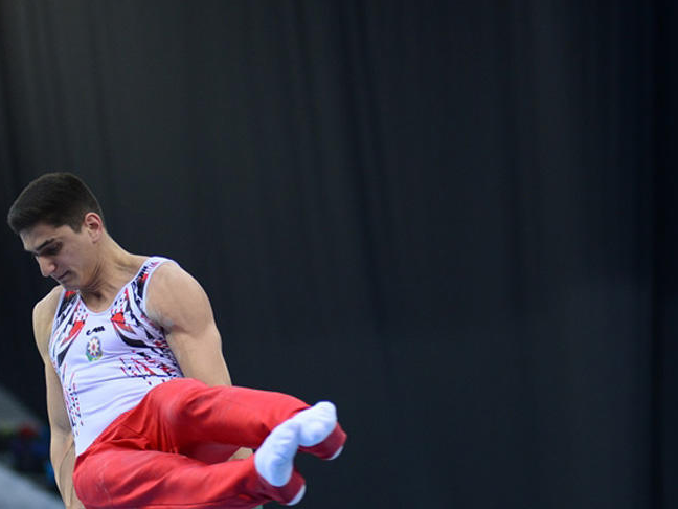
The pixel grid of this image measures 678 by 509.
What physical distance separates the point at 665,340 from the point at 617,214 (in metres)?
0.89

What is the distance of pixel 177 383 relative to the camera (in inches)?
266

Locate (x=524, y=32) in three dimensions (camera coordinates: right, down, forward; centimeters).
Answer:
(123, -147, 2049)

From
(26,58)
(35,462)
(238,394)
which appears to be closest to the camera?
(238,394)

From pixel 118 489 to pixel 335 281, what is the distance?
1538cm

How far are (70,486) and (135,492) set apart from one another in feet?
3.65

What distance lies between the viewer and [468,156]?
2128cm

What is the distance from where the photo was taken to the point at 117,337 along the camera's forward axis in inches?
289

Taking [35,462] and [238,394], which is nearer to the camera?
[238,394]

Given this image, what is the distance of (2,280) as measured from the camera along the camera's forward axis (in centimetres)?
2630

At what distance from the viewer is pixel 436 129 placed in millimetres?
21494

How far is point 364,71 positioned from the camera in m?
21.8

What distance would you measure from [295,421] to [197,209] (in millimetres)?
17343

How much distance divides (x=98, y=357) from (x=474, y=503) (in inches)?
552

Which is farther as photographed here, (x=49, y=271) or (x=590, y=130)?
(x=590, y=130)

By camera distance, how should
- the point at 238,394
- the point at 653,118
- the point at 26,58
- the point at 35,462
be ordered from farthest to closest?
the point at 35,462
the point at 26,58
the point at 653,118
the point at 238,394

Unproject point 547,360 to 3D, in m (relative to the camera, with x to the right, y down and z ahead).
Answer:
(1.40, 0.71, 20.64)

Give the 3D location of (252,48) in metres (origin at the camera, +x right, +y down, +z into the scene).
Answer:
(-0.63, -1.51, 22.57)

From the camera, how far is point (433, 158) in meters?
21.5

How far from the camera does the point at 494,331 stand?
21.1 metres

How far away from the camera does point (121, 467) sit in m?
6.86

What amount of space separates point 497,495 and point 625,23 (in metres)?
3.42

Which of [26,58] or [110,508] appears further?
[26,58]
